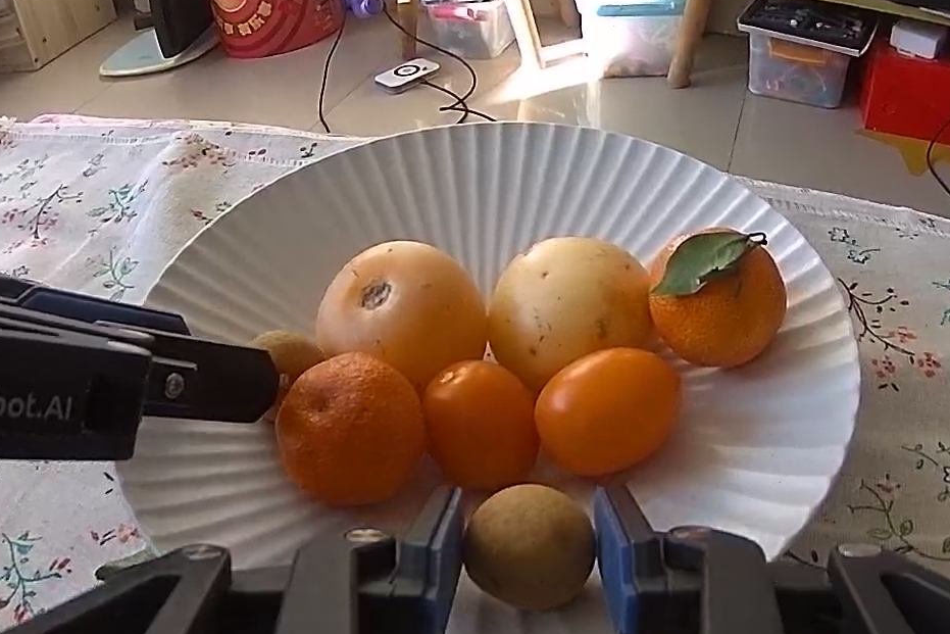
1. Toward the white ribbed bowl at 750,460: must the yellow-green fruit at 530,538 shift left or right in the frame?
right
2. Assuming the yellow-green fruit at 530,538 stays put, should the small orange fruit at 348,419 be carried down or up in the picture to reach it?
down
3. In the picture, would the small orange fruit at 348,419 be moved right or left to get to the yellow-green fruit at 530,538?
right
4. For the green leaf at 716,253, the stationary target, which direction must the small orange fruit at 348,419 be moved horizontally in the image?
right
